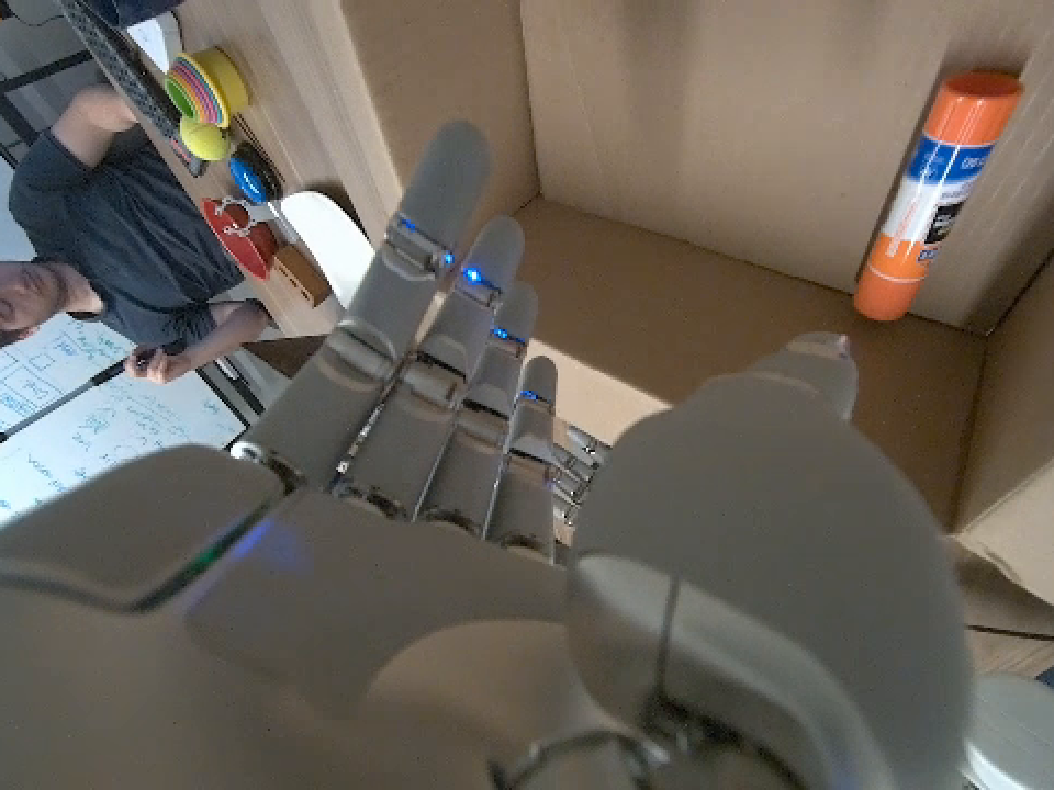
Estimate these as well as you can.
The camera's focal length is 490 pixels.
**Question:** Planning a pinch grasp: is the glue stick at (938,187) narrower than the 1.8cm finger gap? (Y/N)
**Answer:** N

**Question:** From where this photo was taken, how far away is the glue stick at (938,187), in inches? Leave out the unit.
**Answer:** 8.5

